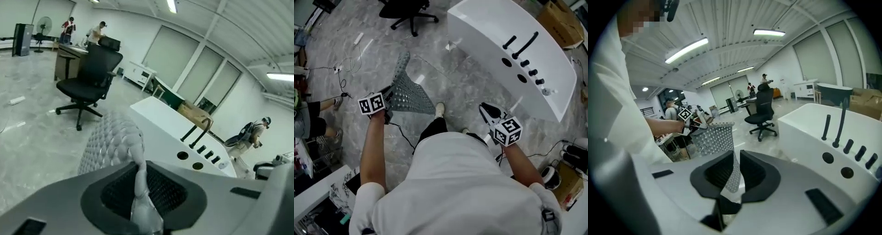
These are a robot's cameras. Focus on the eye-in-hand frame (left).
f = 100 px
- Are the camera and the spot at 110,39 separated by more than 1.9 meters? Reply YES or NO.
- NO
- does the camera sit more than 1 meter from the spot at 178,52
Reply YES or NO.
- YES
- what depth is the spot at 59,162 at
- 0.6 meters
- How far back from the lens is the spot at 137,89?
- 3.3 meters
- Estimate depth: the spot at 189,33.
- 2.7 meters
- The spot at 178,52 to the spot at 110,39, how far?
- 2.9 meters
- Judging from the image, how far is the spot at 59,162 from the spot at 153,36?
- 4.4 meters
